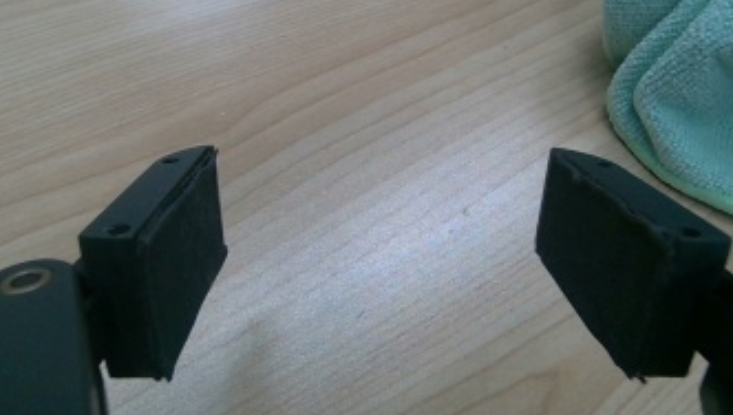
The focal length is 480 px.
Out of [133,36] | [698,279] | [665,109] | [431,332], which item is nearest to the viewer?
[698,279]

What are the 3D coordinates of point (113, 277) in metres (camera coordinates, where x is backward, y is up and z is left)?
(-0.070, -0.010, 0.037)

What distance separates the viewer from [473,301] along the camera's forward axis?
0.484 feet

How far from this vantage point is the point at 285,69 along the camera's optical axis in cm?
18.5

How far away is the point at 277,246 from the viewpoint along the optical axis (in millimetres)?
150

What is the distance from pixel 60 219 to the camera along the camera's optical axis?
14.6cm

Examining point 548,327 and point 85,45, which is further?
point 85,45

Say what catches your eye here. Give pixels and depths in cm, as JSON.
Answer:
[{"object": "cloth", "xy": [723, 65], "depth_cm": 15.1}]

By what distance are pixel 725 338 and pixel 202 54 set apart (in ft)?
0.595

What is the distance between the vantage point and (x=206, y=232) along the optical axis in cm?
9.6

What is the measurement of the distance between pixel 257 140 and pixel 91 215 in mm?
58

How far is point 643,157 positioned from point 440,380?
0.112 meters

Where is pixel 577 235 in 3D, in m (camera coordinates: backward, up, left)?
(-0.094, -0.005, -0.041)

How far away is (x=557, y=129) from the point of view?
0.184 m

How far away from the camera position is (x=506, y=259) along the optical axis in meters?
0.155

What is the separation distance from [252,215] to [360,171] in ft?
0.130

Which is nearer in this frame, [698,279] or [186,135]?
[698,279]

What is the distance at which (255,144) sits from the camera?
0.167m
